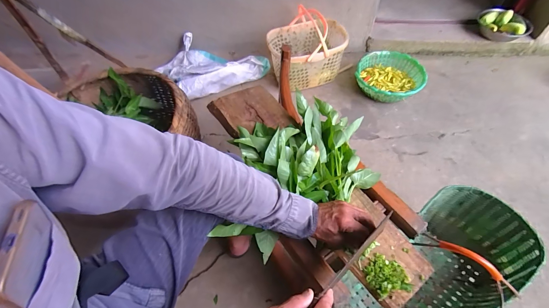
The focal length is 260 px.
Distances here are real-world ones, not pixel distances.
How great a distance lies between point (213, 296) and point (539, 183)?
1313mm

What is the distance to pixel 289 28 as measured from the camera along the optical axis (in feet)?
4.515

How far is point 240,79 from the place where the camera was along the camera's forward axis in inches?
53.26

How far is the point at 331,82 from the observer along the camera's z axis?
1381 mm

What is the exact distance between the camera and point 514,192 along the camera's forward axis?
3.351 feet

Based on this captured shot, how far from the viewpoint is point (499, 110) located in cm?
128.4

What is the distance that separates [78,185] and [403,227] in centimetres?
58.3

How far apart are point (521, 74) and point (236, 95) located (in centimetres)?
170.2

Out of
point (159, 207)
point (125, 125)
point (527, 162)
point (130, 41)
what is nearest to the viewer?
point (125, 125)

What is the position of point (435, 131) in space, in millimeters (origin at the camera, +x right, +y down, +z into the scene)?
(749, -105, 1211)

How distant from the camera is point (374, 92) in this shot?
1.260m

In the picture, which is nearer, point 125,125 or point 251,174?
point 125,125

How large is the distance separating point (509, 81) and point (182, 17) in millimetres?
1853

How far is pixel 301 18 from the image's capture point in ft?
4.504

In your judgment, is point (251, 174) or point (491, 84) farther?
point (491, 84)

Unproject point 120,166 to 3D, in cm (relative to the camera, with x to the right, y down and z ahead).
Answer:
(-16.6, 1.4, 27.9)

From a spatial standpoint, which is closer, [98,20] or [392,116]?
[392,116]

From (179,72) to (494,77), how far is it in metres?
1.713

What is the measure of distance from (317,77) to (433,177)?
717mm

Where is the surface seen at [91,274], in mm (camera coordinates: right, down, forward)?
(-261, 171, 370)

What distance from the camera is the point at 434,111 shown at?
1284 millimetres

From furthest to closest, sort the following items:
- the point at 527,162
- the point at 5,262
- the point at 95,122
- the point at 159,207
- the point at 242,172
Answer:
the point at 527,162, the point at 242,172, the point at 159,207, the point at 95,122, the point at 5,262

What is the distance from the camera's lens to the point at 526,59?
5.090 feet
